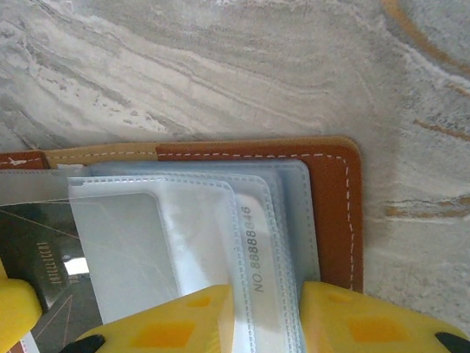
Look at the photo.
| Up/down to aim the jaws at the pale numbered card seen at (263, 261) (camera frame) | Up. |
